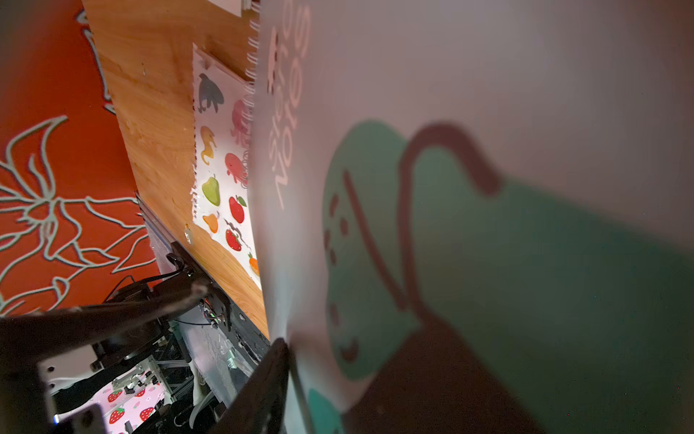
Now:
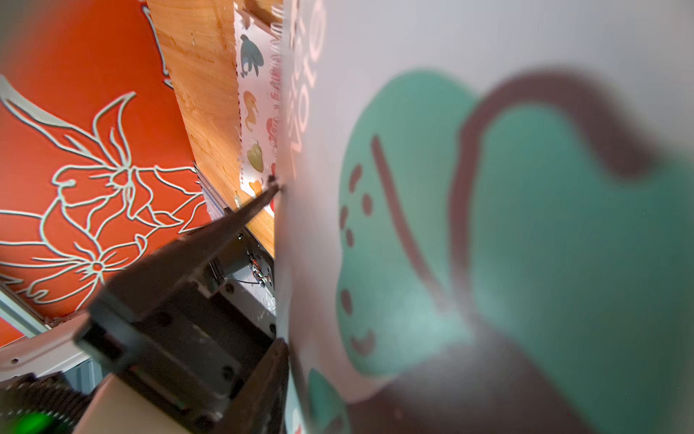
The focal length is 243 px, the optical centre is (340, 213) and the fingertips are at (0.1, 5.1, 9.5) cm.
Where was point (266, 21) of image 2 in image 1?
[227, 64]
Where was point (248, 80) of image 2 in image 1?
[206, 115]
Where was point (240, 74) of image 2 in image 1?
[197, 109]
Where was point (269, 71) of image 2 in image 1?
[230, 109]
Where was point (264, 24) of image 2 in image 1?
[225, 66]
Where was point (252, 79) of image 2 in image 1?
[210, 115]
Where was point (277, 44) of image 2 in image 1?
[251, 87]
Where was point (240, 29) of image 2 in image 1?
[199, 68]
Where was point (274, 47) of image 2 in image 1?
[249, 89]
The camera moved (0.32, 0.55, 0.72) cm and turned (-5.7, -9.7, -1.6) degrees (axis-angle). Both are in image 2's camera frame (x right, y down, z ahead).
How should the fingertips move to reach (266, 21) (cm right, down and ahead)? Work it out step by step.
Same point in image 1: (227, 64)
Lens distortion: small, but non-square pixels can throw off triangulation
Estimated depth: about 18.6 cm
Right of the camera: about -5.7 cm
Down from the camera: about -13.7 cm
From the fingertips = (right, down, depth) - fingertips = (-5.7, -13.7, 18.6) - (0.1, 5.1, 9.5) = (-5.8, -18.8, 9.1) cm
Between the fingers? no
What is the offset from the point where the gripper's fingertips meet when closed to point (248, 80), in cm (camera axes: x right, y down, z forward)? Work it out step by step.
Same point in image 1: (206, 115)
Lens distortion: small, but non-square pixels can throw off triangulation
Estimated depth: about 22.6 cm
Right of the camera: about -8.6 cm
Down from the camera: about -11.5 cm
From the fingertips = (right, down, depth) - fingertips = (-8.6, -11.5, 22.6) - (0.1, 5.1, 9.5) = (-8.7, -16.6, 13.1) cm
Between the fingers? no
